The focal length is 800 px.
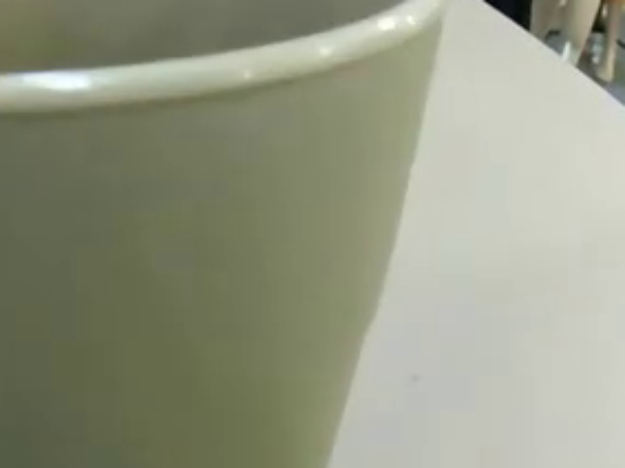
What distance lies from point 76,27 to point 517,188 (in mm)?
274

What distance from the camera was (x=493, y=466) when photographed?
232 mm

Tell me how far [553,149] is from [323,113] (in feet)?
1.182

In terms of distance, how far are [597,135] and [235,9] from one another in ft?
1.118

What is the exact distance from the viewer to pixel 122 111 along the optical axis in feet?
0.189

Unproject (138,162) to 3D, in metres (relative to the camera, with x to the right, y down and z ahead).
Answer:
(-0.013, -0.006, 0.061)

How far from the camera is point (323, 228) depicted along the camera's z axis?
0.076m

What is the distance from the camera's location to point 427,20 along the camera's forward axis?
0.077 meters

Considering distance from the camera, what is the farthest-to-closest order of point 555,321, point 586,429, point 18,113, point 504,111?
point 504,111, point 555,321, point 586,429, point 18,113

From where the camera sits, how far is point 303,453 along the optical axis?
0.104 m

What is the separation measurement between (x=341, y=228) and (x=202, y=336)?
17 mm

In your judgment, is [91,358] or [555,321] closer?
[91,358]

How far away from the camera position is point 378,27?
0.232 ft

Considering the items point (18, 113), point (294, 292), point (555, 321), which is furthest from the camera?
point (555, 321)

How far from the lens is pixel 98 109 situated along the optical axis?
5.7 centimetres

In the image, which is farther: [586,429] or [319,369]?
[586,429]

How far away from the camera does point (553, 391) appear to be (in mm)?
261

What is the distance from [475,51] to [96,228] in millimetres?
477

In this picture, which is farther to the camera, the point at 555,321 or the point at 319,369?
the point at 555,321

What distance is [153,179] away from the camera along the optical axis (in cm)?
6.2

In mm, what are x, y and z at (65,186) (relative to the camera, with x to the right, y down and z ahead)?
(-19, -4, 60)

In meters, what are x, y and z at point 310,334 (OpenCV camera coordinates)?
(0.000, 0.011, 0.084)

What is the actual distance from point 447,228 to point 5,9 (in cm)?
23.9
